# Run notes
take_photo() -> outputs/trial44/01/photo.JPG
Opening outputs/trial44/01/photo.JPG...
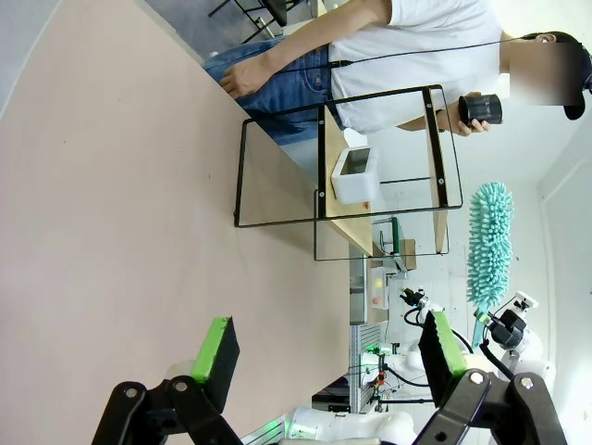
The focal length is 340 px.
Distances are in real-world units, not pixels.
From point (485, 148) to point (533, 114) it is 0.63 meters.
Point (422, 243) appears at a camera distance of 3.27 meters.
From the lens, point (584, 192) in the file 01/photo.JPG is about 2.10 meters away.
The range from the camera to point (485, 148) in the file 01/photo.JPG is 2.64 meters.
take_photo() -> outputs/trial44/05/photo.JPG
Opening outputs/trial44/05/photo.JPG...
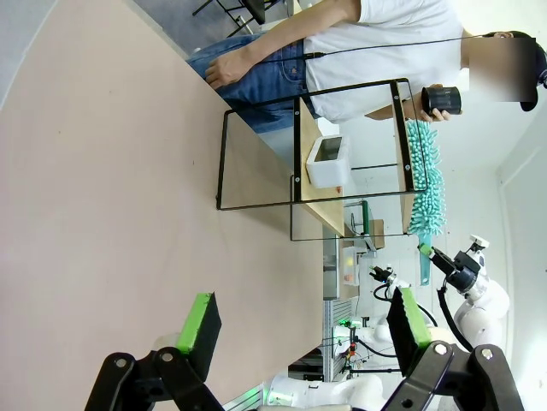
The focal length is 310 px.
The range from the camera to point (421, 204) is 0.68 meters.
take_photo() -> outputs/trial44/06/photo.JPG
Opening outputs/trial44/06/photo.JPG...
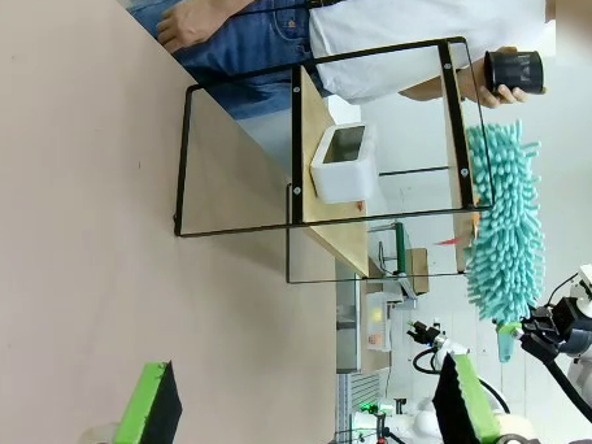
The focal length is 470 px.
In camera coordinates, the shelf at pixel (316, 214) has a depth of 0.53 meters.
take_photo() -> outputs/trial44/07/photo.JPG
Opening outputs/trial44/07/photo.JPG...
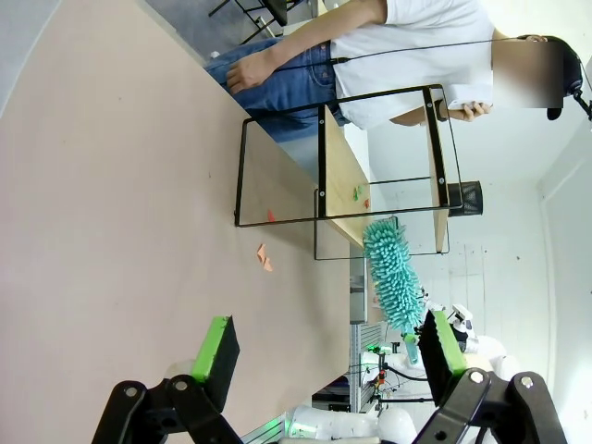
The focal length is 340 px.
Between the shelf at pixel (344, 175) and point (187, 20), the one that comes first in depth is the shelf at pixel (344, 175).
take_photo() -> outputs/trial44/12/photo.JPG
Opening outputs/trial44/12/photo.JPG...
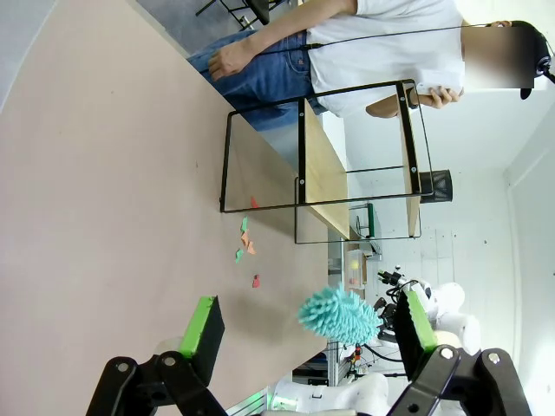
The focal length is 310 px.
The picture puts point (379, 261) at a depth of 3.49 meters.
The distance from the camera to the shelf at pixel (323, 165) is 0.60 meters.
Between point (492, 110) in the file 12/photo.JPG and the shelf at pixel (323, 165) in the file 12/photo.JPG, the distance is 2.43 meters.
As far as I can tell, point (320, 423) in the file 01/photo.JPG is 0.94 meters from the camera.
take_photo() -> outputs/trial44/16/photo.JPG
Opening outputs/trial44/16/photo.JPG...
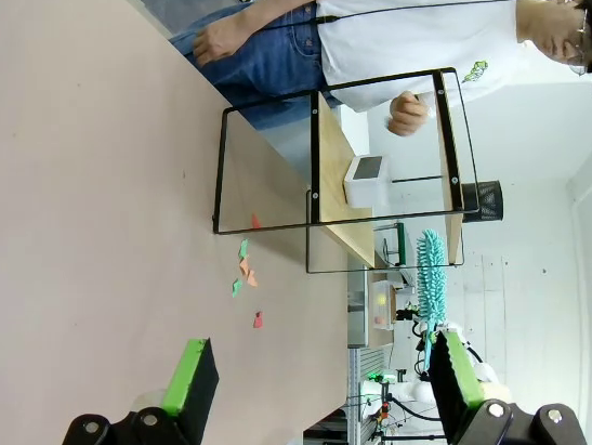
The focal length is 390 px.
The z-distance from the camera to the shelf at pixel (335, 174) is 0.57 meters.
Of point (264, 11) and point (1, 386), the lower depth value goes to point (1, 386).
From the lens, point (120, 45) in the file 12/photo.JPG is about 0.34 meters away.
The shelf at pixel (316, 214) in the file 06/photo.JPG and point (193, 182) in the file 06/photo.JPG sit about 0.18 meters from each other.
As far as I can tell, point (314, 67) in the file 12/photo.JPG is 0.74 meters from the camera.
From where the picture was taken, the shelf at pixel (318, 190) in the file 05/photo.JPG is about 0.57 meters away.
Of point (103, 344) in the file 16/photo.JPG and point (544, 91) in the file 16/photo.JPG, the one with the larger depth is point (544, 91) in the file 16/photo.JPG.
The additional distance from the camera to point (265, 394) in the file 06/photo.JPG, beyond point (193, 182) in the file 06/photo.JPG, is 0.16 meters.
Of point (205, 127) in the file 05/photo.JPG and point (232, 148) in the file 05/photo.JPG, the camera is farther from point (232, 148) in the file 05/photo.JPG.
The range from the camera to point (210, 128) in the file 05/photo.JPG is 0.55 meters.
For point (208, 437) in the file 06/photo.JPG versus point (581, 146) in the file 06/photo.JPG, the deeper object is point (581, 146) in the file 06/photo.JPG.
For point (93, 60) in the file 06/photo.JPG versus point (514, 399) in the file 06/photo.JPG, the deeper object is point (514, 399) in the file 06/photo.JPG.
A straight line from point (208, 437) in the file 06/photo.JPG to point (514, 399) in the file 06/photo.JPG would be 3.29 meters long.
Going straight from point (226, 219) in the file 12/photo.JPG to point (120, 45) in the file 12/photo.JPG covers 0.35 meters.
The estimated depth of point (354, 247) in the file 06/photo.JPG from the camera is 0.74 meters.
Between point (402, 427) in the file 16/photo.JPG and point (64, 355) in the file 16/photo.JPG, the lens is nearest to point (64, 355) in the file 16/photo.JPG.
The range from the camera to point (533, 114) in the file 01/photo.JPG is 2.06 meters.
